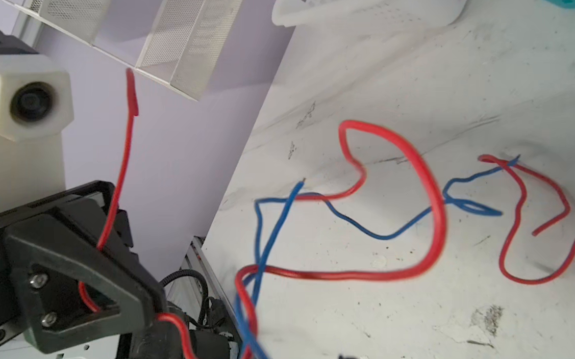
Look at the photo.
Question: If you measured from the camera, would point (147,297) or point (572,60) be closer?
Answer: Point (147,297)

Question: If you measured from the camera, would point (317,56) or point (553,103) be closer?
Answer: Point (553,103)

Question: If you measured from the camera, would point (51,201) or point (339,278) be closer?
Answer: Point (51,201)

